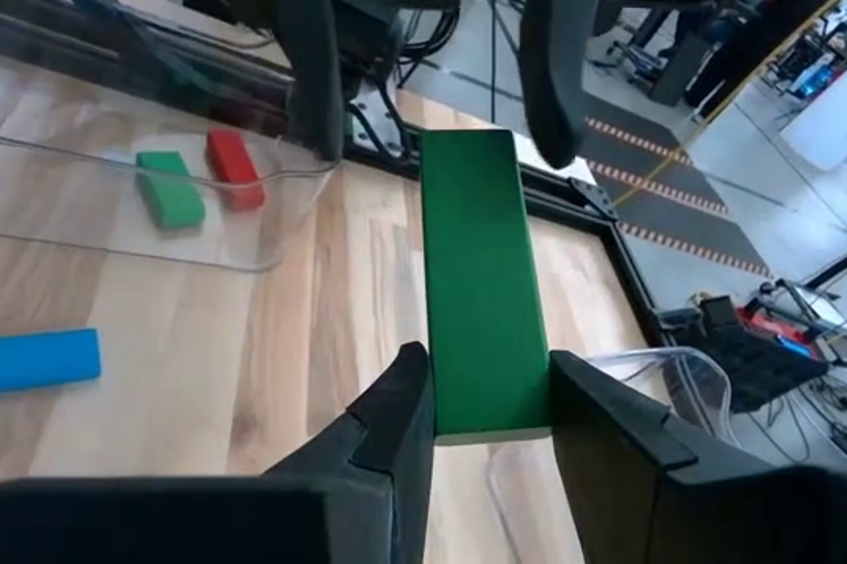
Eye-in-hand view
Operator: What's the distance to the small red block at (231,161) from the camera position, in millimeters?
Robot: Roughly 407 mm.
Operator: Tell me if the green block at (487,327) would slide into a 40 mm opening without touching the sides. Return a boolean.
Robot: True
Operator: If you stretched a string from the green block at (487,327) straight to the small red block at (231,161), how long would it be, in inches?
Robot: Roughly 14.4 in.
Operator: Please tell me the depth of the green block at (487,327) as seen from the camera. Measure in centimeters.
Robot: Roughly 10.6 cm.
